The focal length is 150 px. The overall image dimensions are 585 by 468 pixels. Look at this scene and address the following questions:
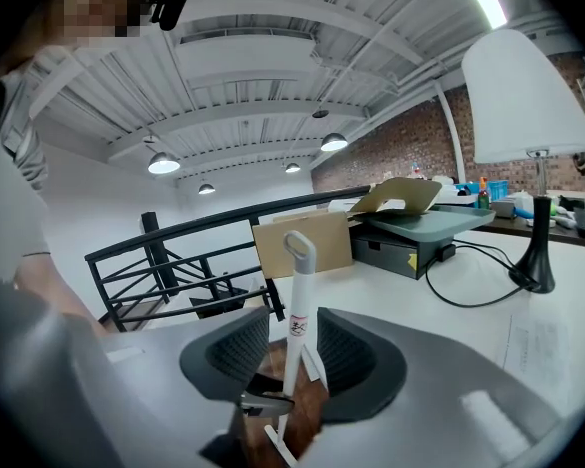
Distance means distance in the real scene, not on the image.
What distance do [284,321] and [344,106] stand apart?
411.0 centimetres

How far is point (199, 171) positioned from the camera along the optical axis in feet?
16.71

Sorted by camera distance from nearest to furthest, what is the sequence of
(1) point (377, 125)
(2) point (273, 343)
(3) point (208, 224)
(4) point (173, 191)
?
(3) point (208, 224) → (2) point (273, 343) → (1) point (377, 125) → (4) point (173, 191)

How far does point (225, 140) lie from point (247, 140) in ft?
2.07

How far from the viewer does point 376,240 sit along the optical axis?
11.84 inches

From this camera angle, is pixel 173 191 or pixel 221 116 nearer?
pixel 221 116

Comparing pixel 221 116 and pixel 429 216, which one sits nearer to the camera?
pixel 429 216

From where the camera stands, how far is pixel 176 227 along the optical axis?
81.2 cm

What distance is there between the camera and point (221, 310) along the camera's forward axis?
350.3 centimetres

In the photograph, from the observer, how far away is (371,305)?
20.6 cm

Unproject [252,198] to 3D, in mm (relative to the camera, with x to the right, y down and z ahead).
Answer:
(-1648, -1461, 6029)

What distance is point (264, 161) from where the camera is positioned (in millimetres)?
5996

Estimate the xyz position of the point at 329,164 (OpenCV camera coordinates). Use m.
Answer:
(1.350, -2.553, 5.162)

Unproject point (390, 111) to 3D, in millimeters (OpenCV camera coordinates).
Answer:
(1998, -2518, 2251)

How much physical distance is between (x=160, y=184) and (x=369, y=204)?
5.83 meters

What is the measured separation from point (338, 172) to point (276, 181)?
267.6cm

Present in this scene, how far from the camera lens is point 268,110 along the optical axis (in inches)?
91.01

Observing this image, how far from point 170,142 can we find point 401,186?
4322 millimetres

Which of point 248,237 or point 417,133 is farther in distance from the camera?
point 248,237

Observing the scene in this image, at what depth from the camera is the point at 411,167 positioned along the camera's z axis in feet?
7.81

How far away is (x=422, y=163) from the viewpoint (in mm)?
2130

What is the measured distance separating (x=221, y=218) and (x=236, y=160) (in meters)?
5.28

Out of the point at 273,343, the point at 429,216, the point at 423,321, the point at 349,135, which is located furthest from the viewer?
the point at 349,135
